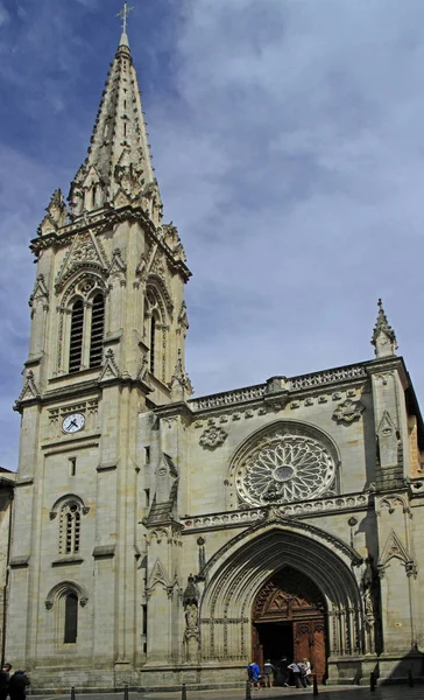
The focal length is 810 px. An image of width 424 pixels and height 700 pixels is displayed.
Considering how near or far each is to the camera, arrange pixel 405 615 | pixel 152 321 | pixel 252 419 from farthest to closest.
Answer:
pixel 152 321, pixel 252 419, pixel 405 615

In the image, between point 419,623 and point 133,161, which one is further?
point 133,161

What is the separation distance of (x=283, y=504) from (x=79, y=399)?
37.7 feet

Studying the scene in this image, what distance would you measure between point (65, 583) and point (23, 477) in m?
5.43

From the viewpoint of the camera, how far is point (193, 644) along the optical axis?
30.6 m

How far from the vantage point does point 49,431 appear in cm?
3778

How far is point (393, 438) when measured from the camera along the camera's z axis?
29.7 m

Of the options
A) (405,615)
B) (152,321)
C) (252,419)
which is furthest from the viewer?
(152,321)

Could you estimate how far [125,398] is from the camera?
36.2 metres

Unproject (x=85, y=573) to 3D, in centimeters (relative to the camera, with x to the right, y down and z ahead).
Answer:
(-523, 924, 3369)

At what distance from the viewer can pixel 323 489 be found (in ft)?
105

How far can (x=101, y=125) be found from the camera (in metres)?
46.6

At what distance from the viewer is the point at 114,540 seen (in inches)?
1304

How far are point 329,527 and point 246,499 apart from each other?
180 inches

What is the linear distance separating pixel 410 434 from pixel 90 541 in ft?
48.4

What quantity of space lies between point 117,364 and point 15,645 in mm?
12584

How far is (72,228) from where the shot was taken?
1667 inches

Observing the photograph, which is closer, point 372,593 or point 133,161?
point 372,593

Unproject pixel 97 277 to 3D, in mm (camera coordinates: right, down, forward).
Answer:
(-5681, -3604, 40281)

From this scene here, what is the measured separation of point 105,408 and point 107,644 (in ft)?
32.3

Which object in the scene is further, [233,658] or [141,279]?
[141,279]

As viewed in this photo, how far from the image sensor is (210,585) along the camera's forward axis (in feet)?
102

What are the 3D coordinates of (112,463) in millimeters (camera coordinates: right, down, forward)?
(-4235, 4829, 34594)
